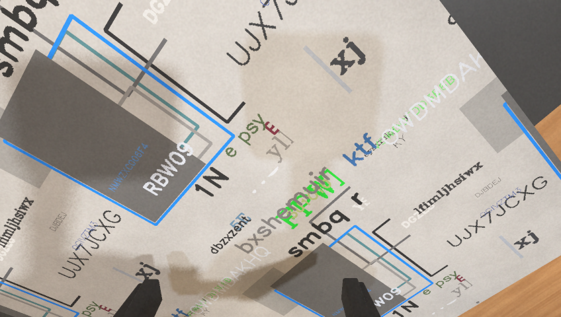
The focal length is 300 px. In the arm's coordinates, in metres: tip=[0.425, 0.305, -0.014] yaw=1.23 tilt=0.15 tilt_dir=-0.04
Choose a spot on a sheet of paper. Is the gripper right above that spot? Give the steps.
Sheet of paper: at (261, 160)
Where the gripper would land: (253, 243)
Offset right in the picture ≈ 0.004 m
Offset up in the picture ≈ 0.039 m
Picture right, in the arm's axes = (cos(yaw), sin(yaw)) = (cos(1.23), sin(1.23)) = (0.334, 0.942)
Picture up, in the arm's axes = (-sin(yaw), cos(yaw)) = (-0.942, 0.334)
Move = offset right × picture right + offset up × picture up = 0.004 × (0.334, 0.942) + 0.039 × (-0.942, 0.334) = (-0.035, 0.017) m
Target = tip + move = (0.425, 0.305) + (-0.035, 0.017) = (0.390, 0.322) m
Length of the move = √((-0.035)² + 0.017²) = 0.039 m
Lined up (within 0.02 m)? 0.039 ≥ 0.02, so no
